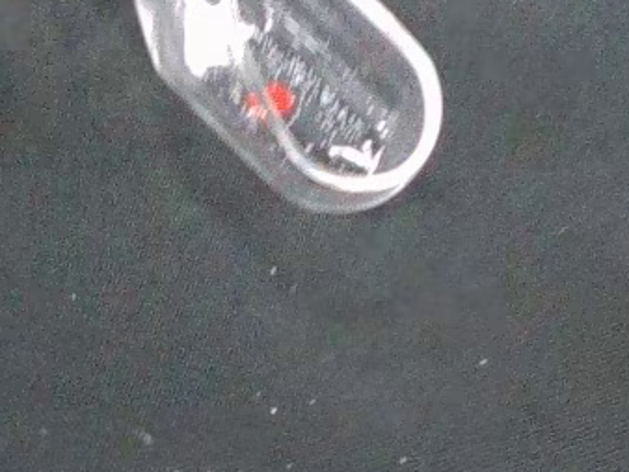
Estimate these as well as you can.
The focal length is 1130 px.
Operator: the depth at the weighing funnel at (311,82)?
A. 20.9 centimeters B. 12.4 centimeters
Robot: A
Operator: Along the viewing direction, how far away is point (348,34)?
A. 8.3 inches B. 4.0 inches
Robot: A
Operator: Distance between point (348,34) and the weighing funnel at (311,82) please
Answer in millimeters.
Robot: 12 millimeters.
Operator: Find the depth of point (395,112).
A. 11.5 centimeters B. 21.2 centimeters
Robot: B
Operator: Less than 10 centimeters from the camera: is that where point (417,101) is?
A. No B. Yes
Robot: A
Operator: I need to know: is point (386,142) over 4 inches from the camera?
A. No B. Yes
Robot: B
